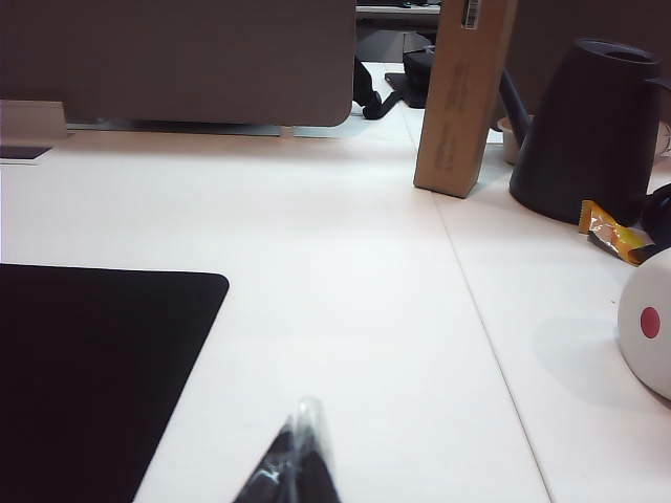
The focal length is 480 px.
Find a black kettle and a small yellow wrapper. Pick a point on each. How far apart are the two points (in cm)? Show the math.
Black kettle: pixel (588, 126), depth ≈ 48.6 cm
Small yellow wrapper: pixel (613, 231), depth ≈ 48.0 cm
Offset in the image plane ≈ 10.9 cm
Depth offset = 48.6 - 48.0 = 0.6 cm
Straight-line distance = √(offset in the image plane² + depth offset²) = √(10.9² + 0.6²) = 10.9 cm
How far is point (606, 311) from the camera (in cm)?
38.7
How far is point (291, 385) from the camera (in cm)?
30.5
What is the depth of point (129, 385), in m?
0.30
